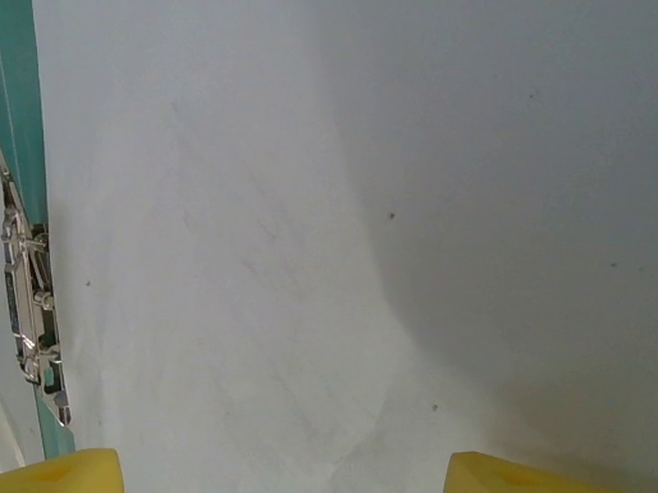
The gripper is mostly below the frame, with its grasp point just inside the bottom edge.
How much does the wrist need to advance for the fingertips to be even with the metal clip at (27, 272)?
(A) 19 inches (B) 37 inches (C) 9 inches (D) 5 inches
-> (D)
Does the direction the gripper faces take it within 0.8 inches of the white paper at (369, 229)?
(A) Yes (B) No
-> (B)
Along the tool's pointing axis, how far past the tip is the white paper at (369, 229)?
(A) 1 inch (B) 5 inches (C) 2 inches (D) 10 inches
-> (A)
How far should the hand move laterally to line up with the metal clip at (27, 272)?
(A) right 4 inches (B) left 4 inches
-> (B)
